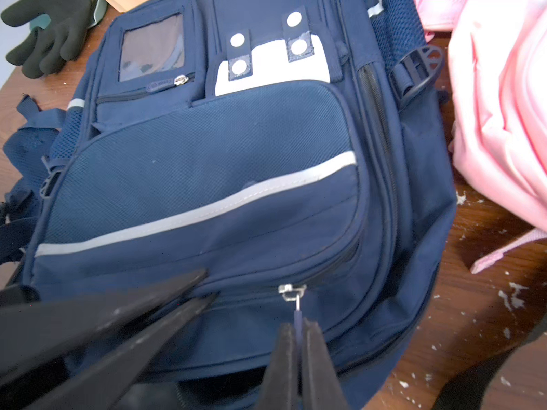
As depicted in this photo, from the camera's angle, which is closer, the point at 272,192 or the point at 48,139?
the point at 272,192

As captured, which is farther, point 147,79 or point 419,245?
point 147,79

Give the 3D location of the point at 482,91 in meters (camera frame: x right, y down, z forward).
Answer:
(0.140, -0.071, 0.147)

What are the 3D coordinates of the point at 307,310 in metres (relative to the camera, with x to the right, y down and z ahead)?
(0.021, 0.059, 0.138)

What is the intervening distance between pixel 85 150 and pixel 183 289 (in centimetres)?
15.4

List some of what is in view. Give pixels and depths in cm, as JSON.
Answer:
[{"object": "silver slider", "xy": [291, 291], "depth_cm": 13.3}]

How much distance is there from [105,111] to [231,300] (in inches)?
8.88

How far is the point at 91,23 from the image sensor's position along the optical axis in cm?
42.3

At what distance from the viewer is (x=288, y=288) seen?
12.9 cm

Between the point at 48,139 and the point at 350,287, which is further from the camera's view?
the point at 48,139

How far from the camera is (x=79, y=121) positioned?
24.9cm

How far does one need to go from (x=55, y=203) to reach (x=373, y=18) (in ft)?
0.952

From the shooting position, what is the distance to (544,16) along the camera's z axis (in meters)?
0.148

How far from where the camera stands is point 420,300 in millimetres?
135

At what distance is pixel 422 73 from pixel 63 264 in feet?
0.895

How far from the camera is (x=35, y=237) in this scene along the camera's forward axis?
17.7 centimetres

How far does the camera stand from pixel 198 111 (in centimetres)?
17.7

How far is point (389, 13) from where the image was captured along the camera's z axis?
184mm
